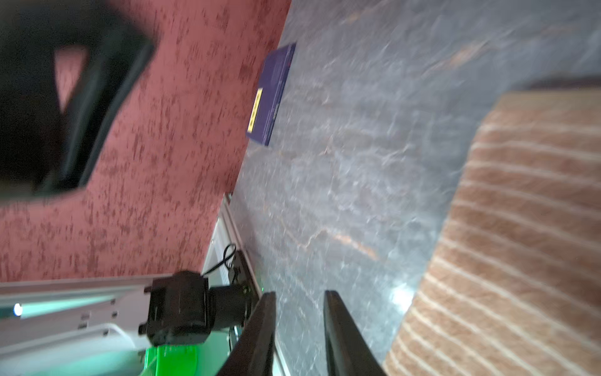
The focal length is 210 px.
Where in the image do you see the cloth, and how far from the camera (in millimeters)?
(520, 227), 109 millimeters

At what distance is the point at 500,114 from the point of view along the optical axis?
127mm

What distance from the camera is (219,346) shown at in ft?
1.542

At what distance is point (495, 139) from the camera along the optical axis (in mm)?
126

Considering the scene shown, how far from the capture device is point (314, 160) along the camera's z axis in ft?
0.956

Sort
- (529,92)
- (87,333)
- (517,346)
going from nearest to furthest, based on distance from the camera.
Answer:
1. (517,346)
2. (529,92)
3. (87,333)

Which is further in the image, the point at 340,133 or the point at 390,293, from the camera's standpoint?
the point at 340,133

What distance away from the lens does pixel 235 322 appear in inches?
13.59

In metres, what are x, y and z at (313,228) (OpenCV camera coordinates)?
(0.022, 0.052, 0.271)

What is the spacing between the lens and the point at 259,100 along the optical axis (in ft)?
1.560

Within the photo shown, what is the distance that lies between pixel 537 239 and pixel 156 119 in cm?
59.2

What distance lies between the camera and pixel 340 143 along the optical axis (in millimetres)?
255

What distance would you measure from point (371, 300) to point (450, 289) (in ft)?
0.252

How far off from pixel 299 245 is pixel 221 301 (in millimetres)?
168

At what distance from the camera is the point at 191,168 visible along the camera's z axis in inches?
21.75

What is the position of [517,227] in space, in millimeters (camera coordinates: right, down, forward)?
(116, 21, 110)

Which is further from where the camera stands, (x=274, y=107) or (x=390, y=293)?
(x=274, y=107)

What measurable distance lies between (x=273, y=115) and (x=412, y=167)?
29.5 cm
